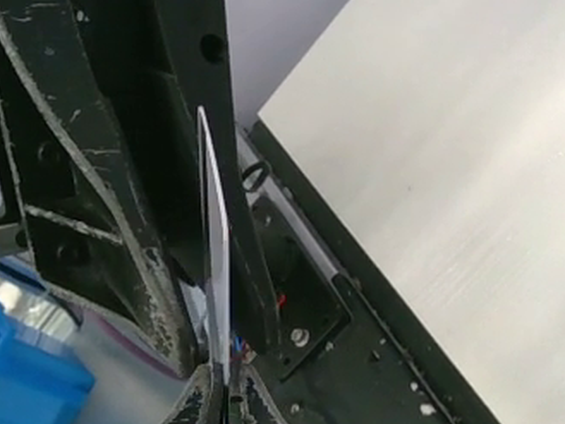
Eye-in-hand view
point (320, 213) range from camera (cm): 55.6
point (52, 95) range from camera (cm): 16.1
point (158, 11) range from camera (cm): 17.7
point (210, 71) range from camera (cm): 18.0
point (443, 217) range from camera (cm): 44.8
